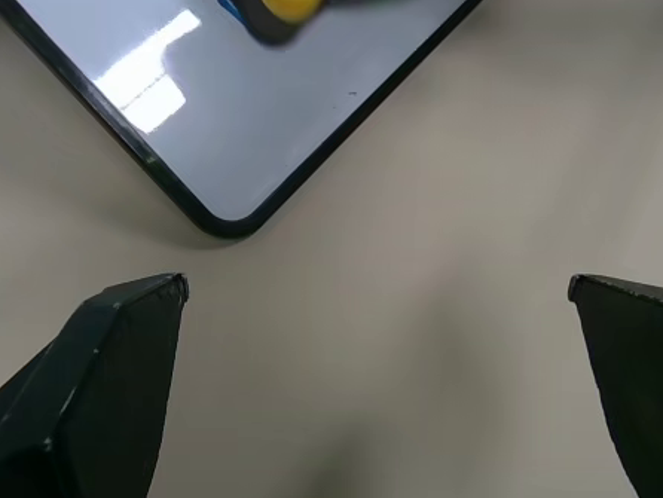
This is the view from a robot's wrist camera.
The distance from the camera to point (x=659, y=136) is 20.5 centimetres.
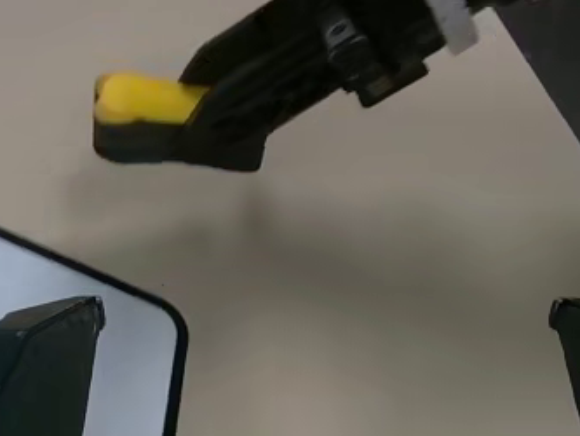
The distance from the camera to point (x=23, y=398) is 7.1 centimetres.
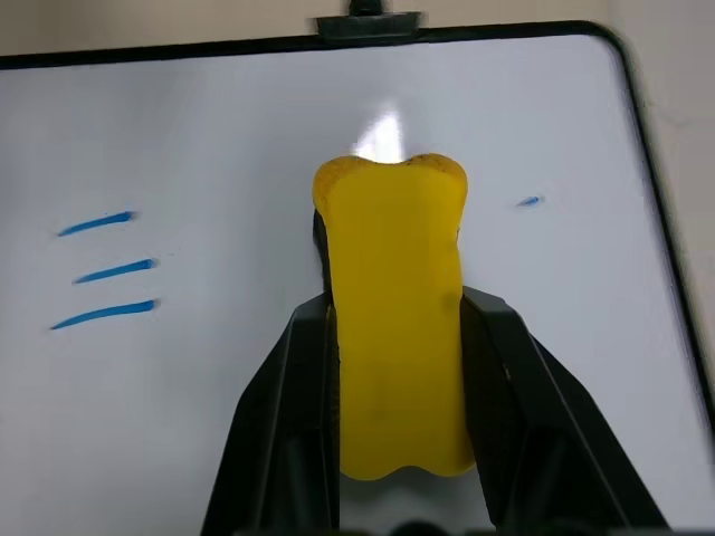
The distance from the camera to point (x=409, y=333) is 9.0 centimetres.
